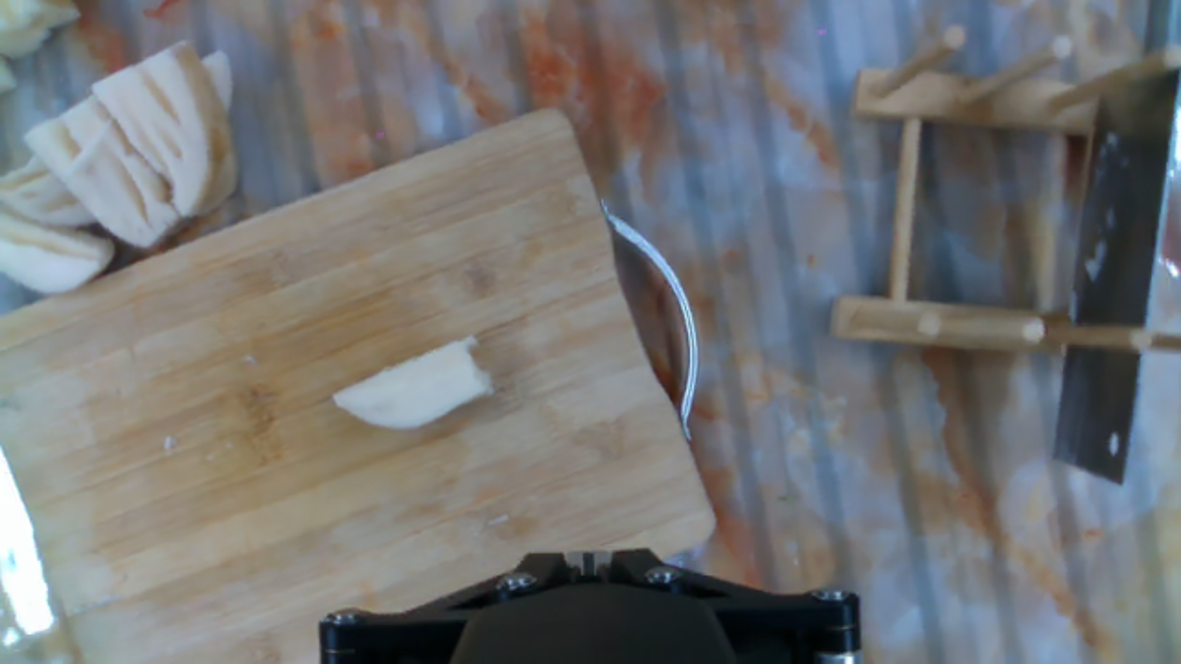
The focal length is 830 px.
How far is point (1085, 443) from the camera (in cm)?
38.5
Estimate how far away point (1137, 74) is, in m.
0.351
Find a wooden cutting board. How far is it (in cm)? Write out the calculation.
Position in the image: (240, 513)
Edge pixels: (40, 540), (632, 323)
Size in pixels = √((632 − 40)² + (540 − 323)²) = 631 px
True size ≈ 33.1 cm
Depth = focal length × true size / size in pixels = 830 × 33.1 / 631 = 43.5 cm
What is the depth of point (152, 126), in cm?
40.4
